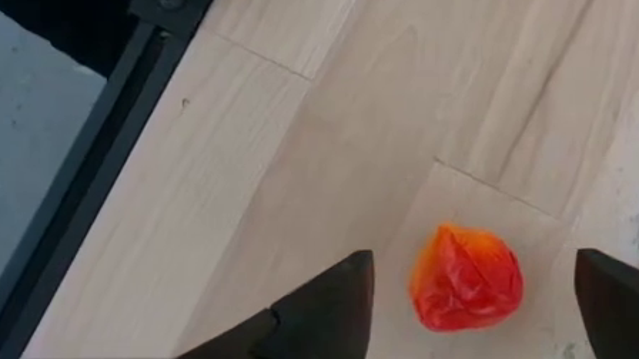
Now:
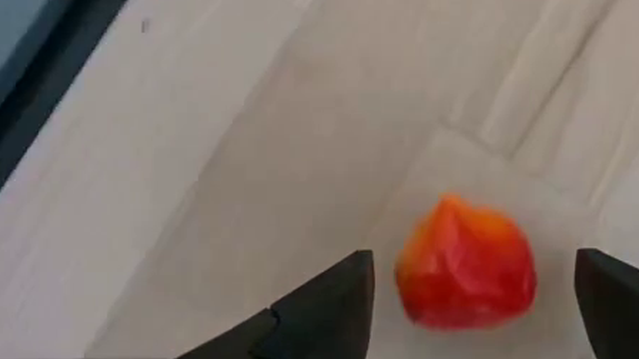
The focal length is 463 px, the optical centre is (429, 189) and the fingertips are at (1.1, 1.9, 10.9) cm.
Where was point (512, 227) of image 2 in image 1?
[499, 243]
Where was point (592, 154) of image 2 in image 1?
[561, 175]
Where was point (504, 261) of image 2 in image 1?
[494, 272]
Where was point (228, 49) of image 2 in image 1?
[255, 116]
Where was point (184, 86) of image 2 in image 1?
[221, 150]
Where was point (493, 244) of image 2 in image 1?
[484, 259]
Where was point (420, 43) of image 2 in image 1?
[411, 96]
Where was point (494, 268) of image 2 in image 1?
[486, 279]
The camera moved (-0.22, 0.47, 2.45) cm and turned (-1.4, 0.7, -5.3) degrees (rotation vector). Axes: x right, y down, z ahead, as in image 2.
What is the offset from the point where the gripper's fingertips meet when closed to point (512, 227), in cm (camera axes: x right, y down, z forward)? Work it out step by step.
In image 1: (499, 243)
Lens distortion: small
Corrected for the turn = (499, 243) rotated by (1.4, -0.7, 5.3) degrees = (488, 237)
Parallax in x = 488 - 512 = -24 px
Pixels from centre = 488 - 429 = 59 px
Depth = (focal length * move right - pixels from centre * move ahead) / parallax = (463 * (-0.22) - 59 * 2.45) / (-24) = (-101.86 - 144.55) / (-24) = -246.41 / (-24) = 10.3 cm
Right of the camera = (x - centre x) * depth / focal length = (512 - 429) * 10.3 / 463 = 1.8 cm
Down from the camera = (y - centre y) * depth / focal length = (227 - 189) * 10.3 / 463 = 0.8 cm
From the fingertips = (right, down, depth) - fingertips = (1.8, 0.8, 10.3) - (1.1, 1.9, 10.9) = (0.7, -1.1, -0.6) cm
Between the fingers? maybe
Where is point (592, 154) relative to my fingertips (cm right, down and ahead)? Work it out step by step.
In image 1: (561, 175)
Lens distortion: small
Corrected for the turn = (561, 175) rotated by (1.4, -0.7, 5.3) degrees = (556, 176)
Parallax in x = 556 - 592 = -36 px
Pixels from centre = 556 - 429 = 127 px
Depth = (focal length * move right - pixels from centre * move ahead) / parallax = (463 * (-0.22) - 127 * 2.45) / (-36) = (-101.86 - 311.15) / (-36) = -413.01 / (-36) = 11.5 cm
Right of the camera = (x - centre x) * depth / focal length = (592 - 429) * 11.5 / 463 = 4.0 cm
Down from the camera = (y - centre y) * depth / focal length = (154 - 189) * 11.5 / 463 = -0.9 cm
From the fingertips = (right, down, depth) - fingertips = (4.0, -0.9, 11.5) - (1.1, 1.9, 10.9) = (2.9, -2.8, 0.6) cm
Between the fingers? no
